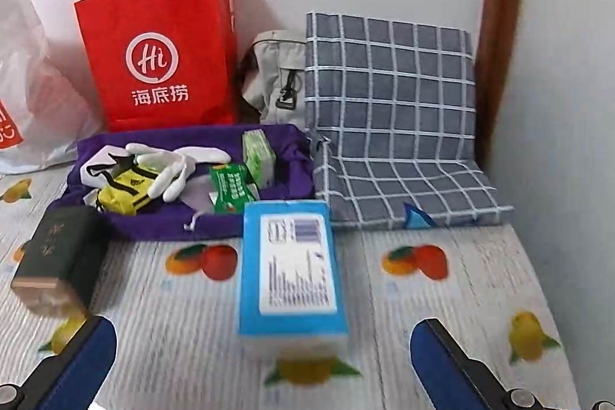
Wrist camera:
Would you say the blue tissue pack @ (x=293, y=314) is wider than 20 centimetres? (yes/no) No
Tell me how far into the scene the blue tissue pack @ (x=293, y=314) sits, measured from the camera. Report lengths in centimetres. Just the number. 28.3
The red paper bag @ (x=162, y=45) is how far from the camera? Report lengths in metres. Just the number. 0.473
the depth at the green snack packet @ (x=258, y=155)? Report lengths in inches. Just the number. 17.8
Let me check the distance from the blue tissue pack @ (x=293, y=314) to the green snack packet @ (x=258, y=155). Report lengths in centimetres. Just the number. 23.5
